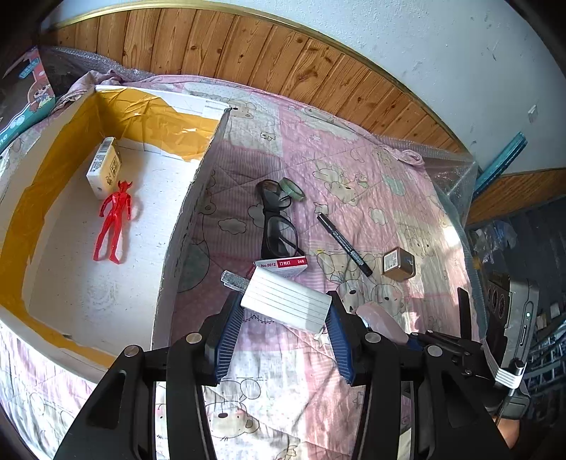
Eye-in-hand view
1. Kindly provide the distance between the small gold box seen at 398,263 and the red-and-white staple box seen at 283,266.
roughly 22.6 cm
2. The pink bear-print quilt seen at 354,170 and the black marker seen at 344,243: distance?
roughly 24.0 cm
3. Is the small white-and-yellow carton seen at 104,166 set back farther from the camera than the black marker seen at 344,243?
nope
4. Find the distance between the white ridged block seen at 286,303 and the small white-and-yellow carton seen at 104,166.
roughly 28.4 cm
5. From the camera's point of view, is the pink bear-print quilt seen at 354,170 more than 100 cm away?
nope
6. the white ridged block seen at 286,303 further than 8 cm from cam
yep
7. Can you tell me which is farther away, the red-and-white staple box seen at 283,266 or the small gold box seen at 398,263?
the small gold box
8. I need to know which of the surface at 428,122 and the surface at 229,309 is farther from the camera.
the surface at 428,122
